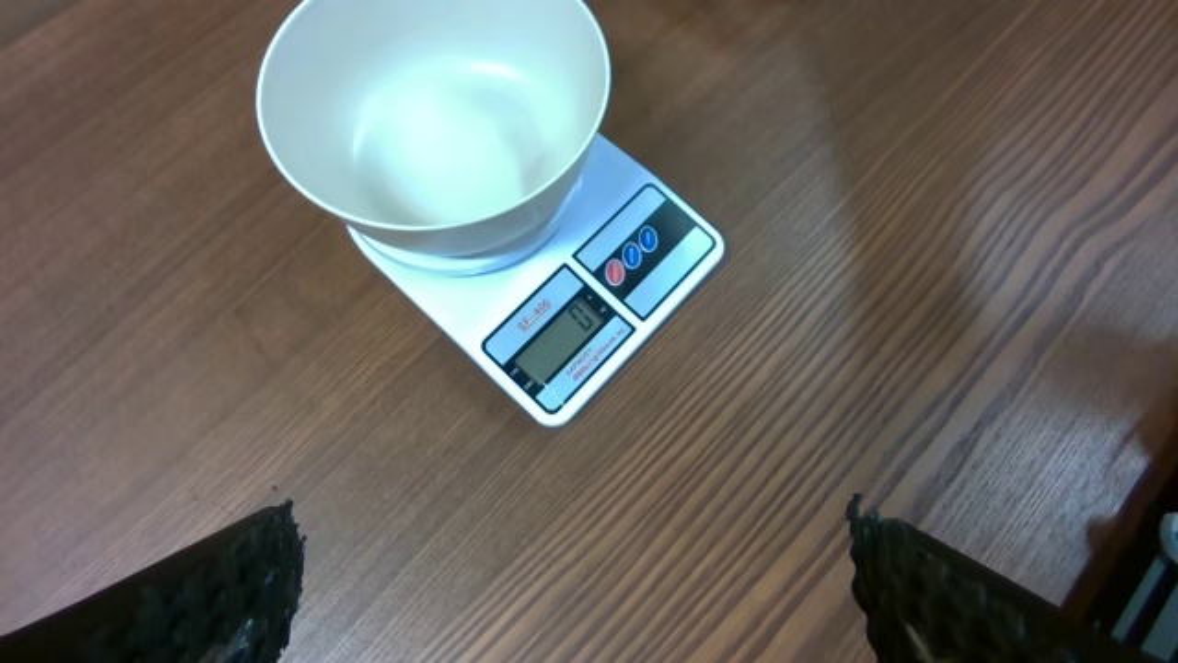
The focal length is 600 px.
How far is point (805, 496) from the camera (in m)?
0.321
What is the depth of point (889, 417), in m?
0.335
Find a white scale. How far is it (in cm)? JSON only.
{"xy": [549, 304], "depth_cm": 33.1}
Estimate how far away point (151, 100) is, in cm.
40.1
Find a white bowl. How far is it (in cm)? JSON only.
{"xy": [431, 98], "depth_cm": 34.6}
